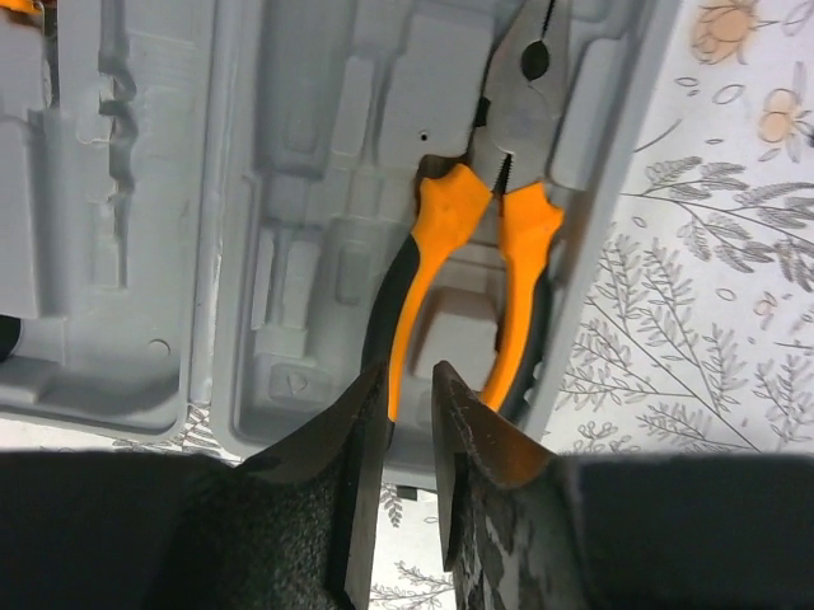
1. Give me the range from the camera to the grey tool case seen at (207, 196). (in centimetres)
15.6 cm
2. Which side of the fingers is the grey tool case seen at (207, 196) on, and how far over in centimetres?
6.3 cm to the left
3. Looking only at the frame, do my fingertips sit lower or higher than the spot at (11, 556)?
higher
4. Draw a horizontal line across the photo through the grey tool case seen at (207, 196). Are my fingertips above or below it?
below
